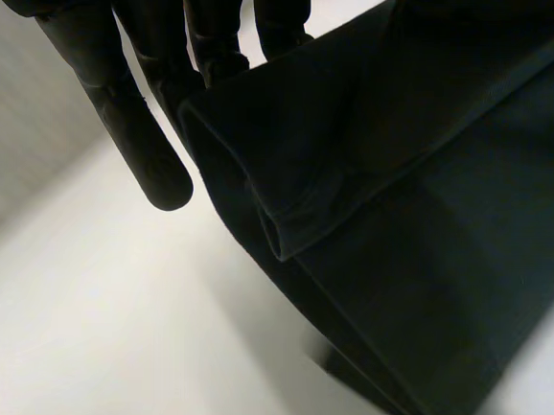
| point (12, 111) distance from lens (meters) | 0.545 |
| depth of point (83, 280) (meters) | 0.420 |
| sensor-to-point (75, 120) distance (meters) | 0.594 |
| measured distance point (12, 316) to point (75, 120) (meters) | 0.312 |
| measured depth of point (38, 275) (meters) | 0.476 |
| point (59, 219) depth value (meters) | 0.548 |
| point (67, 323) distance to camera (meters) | 0.385 |
